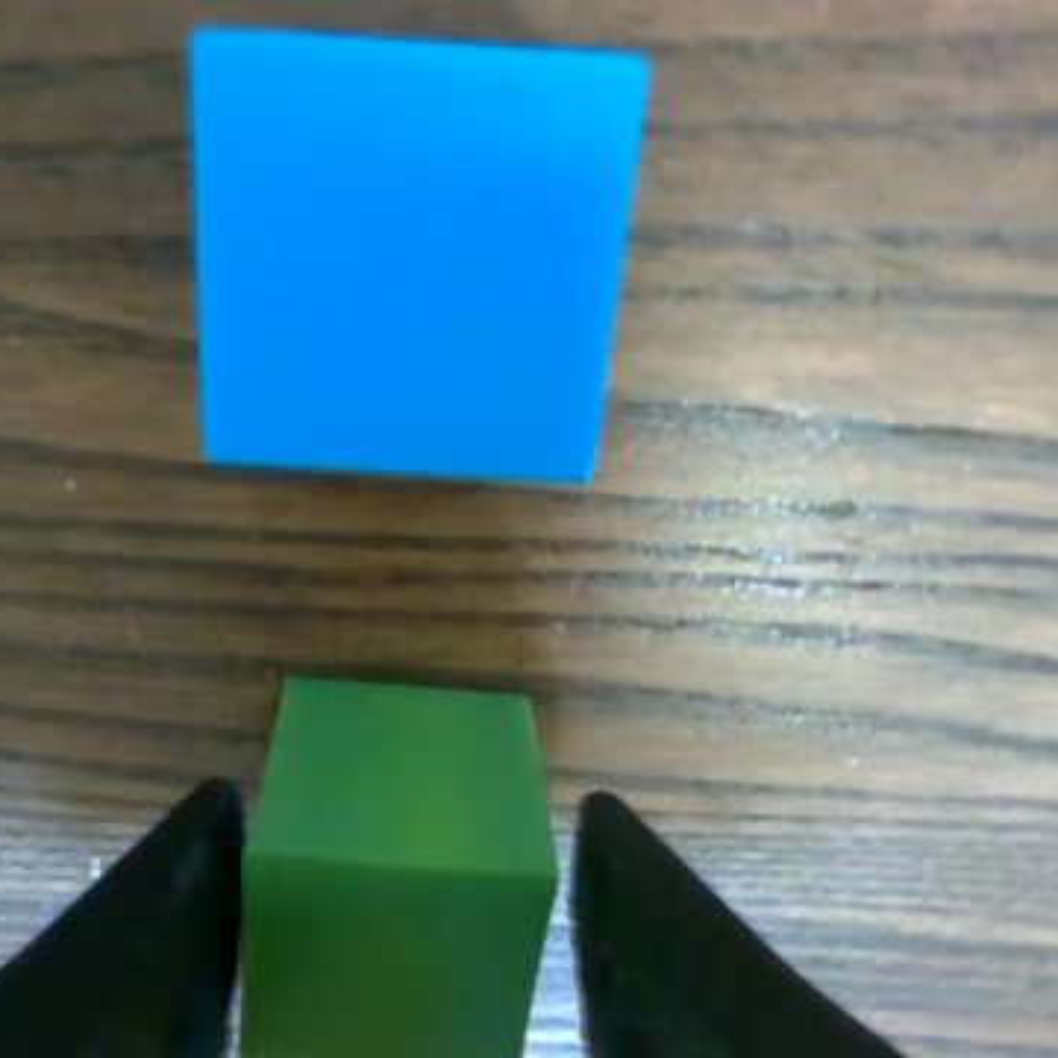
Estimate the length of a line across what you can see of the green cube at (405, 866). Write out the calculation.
Actual size: about 2.5 cm
Edges: (245, 866), (556, 866)
Size in the image = 556 - 245 = 311 px
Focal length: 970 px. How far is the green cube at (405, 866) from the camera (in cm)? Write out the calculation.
Distance = focal length * actual size / size in the image = 970 * 2.5 / 311 = 7.8 cm
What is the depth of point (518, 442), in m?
0.061
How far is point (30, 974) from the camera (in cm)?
6.1
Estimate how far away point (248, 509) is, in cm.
9.3
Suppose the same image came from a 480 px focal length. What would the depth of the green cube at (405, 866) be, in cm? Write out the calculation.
Distance = focal length * actual size / size in the image = 480 * 2.5 / 311 = 3.9 cm
